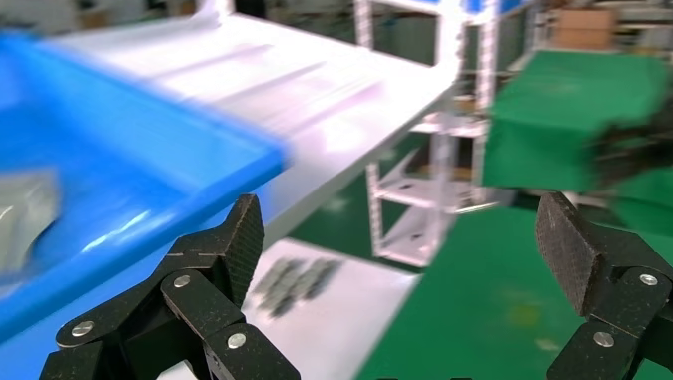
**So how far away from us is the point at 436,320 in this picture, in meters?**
The point at 436,320 sits about 0.575 meters away.

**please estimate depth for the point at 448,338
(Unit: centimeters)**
Estimated at 54.7 centimeters.

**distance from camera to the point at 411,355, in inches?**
Roughly 20.8 inches.

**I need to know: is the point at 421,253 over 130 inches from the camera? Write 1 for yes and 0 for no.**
0

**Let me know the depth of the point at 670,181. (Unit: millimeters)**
1133 millimeters from the camera.

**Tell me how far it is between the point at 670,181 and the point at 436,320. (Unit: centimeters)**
About 99.0 centimeters apart.

